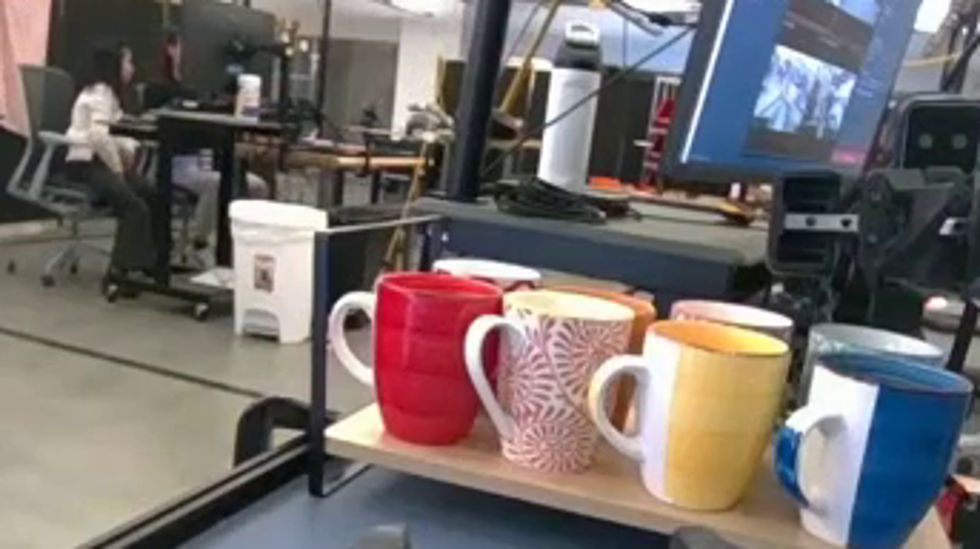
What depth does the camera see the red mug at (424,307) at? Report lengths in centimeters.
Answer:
59.0 cm
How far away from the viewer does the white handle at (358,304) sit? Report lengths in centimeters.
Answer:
63.6 cm
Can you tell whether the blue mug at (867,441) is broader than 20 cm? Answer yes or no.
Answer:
No
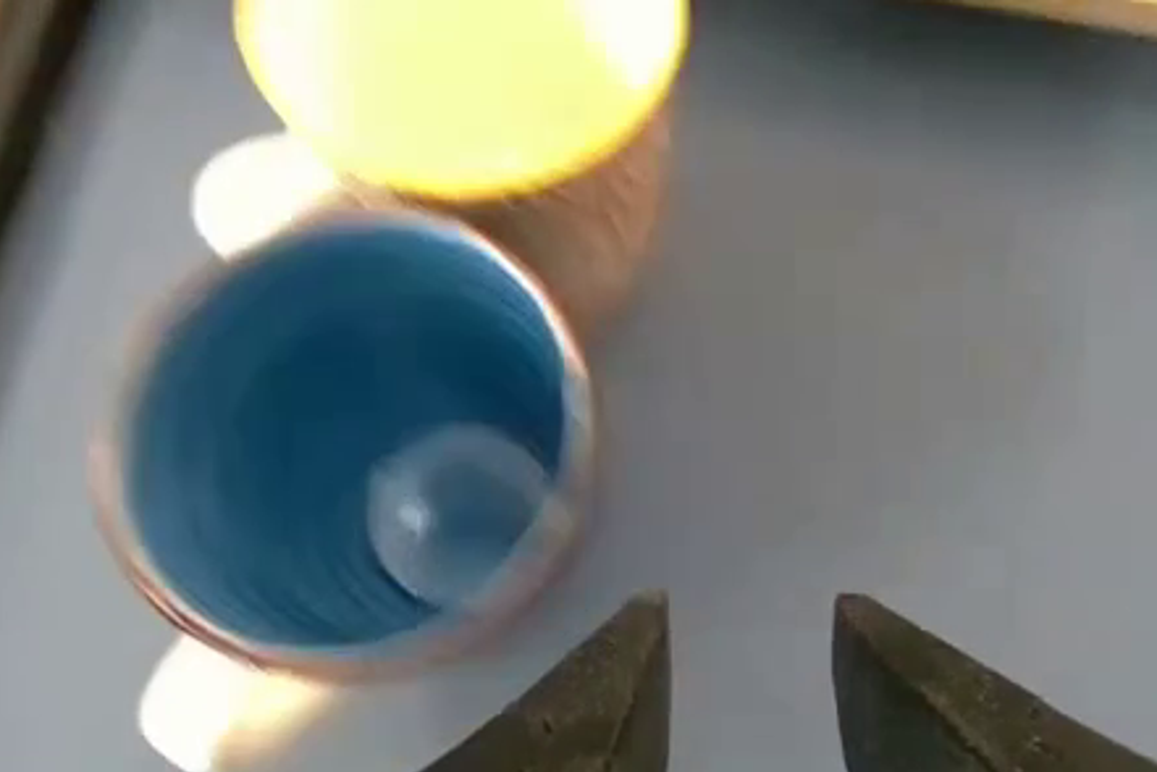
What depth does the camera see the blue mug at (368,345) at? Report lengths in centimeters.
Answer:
18.3 cm
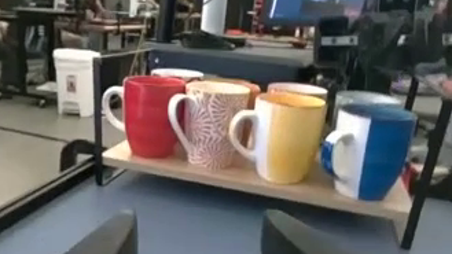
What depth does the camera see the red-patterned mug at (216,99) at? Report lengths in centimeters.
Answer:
56.0 cm
